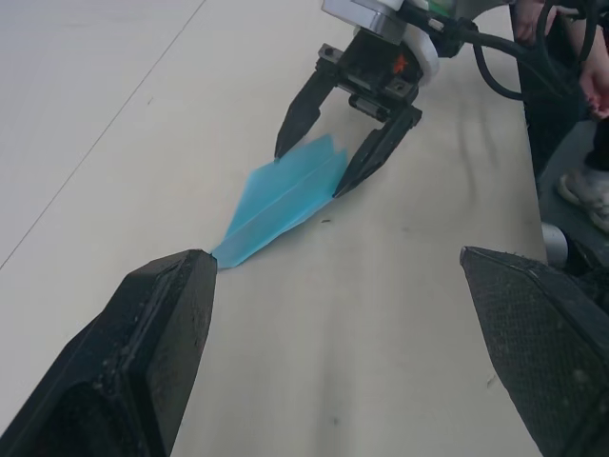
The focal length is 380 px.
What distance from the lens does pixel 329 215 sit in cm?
27.0

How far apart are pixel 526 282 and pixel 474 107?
0.303 meters

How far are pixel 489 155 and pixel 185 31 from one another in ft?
1.136

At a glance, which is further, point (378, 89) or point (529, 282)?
point (378, 89)

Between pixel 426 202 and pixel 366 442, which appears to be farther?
pixel 426 202

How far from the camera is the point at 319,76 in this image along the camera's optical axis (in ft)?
0.856

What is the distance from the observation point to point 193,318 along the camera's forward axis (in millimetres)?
80

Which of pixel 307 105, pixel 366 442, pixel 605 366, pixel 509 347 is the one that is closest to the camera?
pixel 605 366

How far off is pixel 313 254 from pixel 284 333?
0.186ft

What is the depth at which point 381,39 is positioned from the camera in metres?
0.236

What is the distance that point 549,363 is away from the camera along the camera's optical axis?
0.066m

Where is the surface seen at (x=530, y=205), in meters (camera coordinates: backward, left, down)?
(-0.275, -0.168, -0.017)

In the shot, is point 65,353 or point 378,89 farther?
point 378,89

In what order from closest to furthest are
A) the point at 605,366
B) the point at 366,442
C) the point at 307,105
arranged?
1. the point at 605,366
2. the point at 366,442
3. the point at 307,105

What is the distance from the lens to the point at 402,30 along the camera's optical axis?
0.221m

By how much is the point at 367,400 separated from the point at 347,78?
20.0 centimetres

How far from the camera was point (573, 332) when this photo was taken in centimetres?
6.1

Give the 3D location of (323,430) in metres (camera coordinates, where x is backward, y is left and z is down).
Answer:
(-0.198, -0.010, 0.109)

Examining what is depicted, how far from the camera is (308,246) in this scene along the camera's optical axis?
0.258 meters

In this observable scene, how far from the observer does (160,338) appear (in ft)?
0.200

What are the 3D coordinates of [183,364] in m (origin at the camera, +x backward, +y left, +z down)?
(-0.072, 0.024, 0.027)

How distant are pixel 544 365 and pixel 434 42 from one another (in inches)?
8.56
